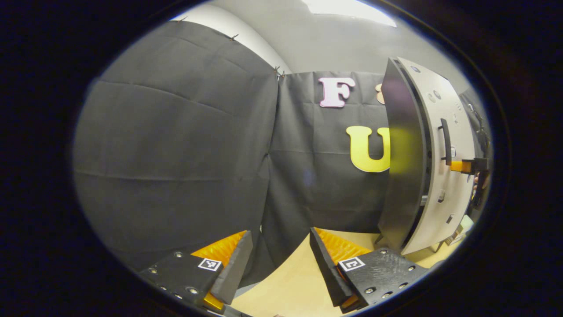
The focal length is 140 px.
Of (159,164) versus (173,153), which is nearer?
(159,164)

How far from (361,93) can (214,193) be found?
1.355m

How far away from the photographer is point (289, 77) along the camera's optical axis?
1.223m

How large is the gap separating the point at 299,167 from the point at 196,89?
2.873 ft

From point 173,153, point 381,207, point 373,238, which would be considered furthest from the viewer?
point 381,207

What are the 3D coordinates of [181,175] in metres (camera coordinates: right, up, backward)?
(-0.458, -0.079, -0.534)

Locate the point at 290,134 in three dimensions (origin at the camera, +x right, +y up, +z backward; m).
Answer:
(0.078, 0.231, -1.070)

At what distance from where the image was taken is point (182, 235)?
0.480 meters

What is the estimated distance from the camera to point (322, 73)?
1088mm

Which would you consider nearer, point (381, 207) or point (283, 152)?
point (381, 207)

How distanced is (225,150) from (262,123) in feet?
1.418

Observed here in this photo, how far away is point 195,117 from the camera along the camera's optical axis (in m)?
0.594

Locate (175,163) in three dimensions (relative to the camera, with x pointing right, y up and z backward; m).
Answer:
(-0.475, -0.012, -0.510)

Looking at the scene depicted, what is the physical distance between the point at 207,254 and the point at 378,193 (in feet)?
3.245

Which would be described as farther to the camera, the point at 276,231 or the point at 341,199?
the point at 276,231

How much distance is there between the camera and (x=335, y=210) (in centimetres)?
87.0

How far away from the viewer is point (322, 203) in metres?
0.915

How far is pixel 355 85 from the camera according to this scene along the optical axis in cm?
93.7

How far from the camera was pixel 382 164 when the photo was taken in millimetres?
746

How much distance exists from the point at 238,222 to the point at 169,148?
0.644m

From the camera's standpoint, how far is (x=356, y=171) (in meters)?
0.839

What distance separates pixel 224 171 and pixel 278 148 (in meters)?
0.479

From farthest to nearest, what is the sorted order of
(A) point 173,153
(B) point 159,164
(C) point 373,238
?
(C) point 373,238 > (A) point 173,153 > (B) point 159,164
